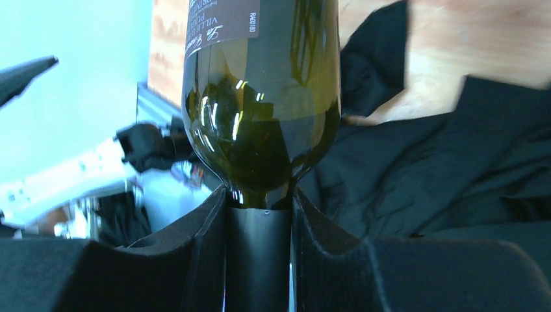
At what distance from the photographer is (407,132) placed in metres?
0.283

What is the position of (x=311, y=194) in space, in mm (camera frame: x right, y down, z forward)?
(45, 47, 330)

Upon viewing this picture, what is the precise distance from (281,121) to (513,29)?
264 millimetres

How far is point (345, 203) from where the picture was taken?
330mm

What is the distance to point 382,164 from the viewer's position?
0.958 ft

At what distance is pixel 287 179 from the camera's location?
0.368ft

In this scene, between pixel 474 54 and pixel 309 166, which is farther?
pixel 474 54

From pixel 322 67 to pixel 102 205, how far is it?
3.183 ft

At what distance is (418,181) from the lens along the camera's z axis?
0.277 m

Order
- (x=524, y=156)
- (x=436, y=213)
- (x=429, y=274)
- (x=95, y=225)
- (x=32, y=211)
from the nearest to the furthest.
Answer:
1. (x=429, y=274)
2. (x=524, y=156)
3. (x=436, y=213)
4. (x=32, y=211)
5. (x=95, y=225)

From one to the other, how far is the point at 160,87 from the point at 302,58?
66.6cm

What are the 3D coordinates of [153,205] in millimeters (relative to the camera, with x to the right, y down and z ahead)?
(-346, 147, 807)

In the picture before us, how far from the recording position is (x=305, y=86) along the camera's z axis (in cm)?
10.3

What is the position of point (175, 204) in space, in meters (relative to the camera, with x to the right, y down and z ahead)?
(-0.250, 0.128, 0.713)

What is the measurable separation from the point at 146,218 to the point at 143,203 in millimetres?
51

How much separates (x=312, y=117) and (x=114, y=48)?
751mm

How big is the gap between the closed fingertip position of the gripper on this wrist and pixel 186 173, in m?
0.532

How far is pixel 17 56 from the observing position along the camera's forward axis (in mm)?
571

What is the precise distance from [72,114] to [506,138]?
2.720 ft

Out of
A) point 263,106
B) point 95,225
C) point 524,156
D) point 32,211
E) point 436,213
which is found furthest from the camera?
point 95,225

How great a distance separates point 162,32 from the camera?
64.1cm

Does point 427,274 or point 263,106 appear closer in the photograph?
point 427,274

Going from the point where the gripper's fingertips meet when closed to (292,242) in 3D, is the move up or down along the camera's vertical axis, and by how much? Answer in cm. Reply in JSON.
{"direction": "down", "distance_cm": 1.9}

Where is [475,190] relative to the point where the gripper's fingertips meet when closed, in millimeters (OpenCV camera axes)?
(175, 11, 82)

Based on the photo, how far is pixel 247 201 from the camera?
11.3cm

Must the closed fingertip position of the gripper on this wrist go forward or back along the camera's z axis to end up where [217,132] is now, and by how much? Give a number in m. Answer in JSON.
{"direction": "back", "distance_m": 0.045}

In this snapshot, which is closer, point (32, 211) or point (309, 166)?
point (309, 166)
